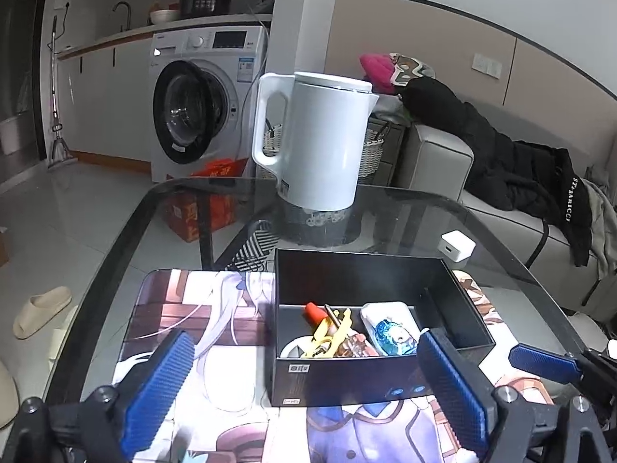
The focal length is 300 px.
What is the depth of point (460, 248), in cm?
42.3
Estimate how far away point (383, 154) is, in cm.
126.9
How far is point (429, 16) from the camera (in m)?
1.13
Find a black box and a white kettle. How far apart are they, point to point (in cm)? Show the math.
Black box: pixel (336, 279), depth ≈ 29.7 cm
White kettle: pixel (314, 166), depth ≈ 46.8 cm
Offset across the image ≈ 16.5 cm
Depth offset = 46.8 - 29.7 = 17.1 cm
Straight-line distance = √(offset across the image² + depth offset²) = √(16.5² + 17.1²) = 23.8 cm
